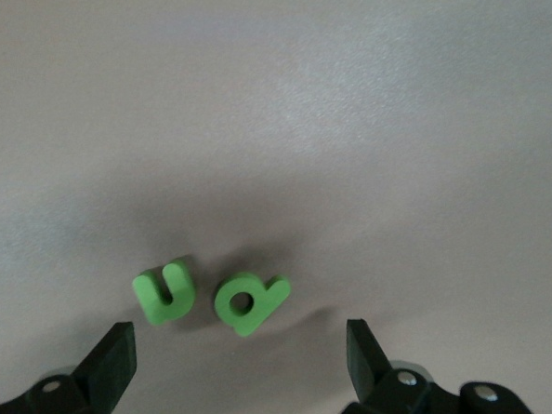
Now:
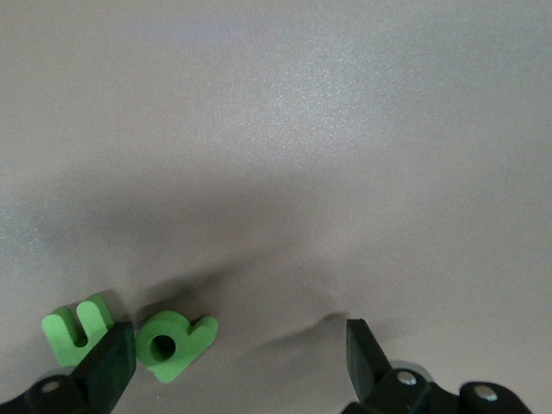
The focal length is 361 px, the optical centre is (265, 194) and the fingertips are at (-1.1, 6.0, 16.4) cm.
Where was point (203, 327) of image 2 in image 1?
[280, 282]
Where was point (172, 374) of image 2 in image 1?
[251, 327]
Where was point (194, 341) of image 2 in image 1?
[272, 296]
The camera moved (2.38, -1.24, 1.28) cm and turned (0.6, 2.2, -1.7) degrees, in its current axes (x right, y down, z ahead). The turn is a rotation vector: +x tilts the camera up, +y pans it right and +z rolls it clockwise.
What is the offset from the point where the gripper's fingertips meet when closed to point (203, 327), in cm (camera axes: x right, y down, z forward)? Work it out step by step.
In image 1: (280, 282)
Lens distortion: small
Without the rotation = (280, 282) rotated by (-0.6, -2.2, 1.7) degrees = (263, 286)
Parallax in x = 263 − 203 = 60 px
Pixels from centre = 263 − 265 = -2 px
Depth = (focal length × move right − pixels from centre × move ahead) / parallax = (361 × 2.38 − (-2) × 1.28) / 60 = (859.18 − (-2.56)) / 60 = 861.74 / 60 = 14.4 cm
Right of the camera = (x − centre x) × depth / focal length = (203 − 265) × 14.4 / 361 = -2.5 cm
Down from the camera = (y − centre y) × depth / focal length = (327 − 194) × 14.4 / 361 = 5.3 cm
Offset = (right, down, depth) − fingertips = (-2.5, 5.3, 14.4) − (-1.1, 6.0, 16.4) = (-1.4, -0.7, -2.0) cm
Is that point where the fingertips would close? yes
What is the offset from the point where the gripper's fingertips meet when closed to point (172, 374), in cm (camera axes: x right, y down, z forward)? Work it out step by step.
In image 1: (251, 327)
Lens distortion: small
Without the rotation = (251, 327) rotated by (-0.6, -2.2, 1.7) degrees = (233, 331)
Parallax in x = 233 − 172 = 61 px
Pixels from centre = 233 − 265 = -32 px
Depth = (focal length × move right − pixels from centre × move ahead) / parallax = (361 × 2.38 − (-32) × 1.28) / 61 = (859.18 − (-40.96)) / 61 = 900.14 / 61 = 14.8 cm
Right of the camera = (x − centre x) × depth / focal length = (172 − 265) × 14.8 / 361 = -3.8 cm
Down from the camera = (y − centre y) × depth / focal length = (374 − 194) × 14.8 / 361 = 7.4 cm
Offset = (right, down, depth) − fingertips = (-3.8, 7.4, 14.8) − (-1.1, 6.0, 16.4) = (-2.7, 1.4, -1.6) cm
Is that point where the fingertips would close? maybe
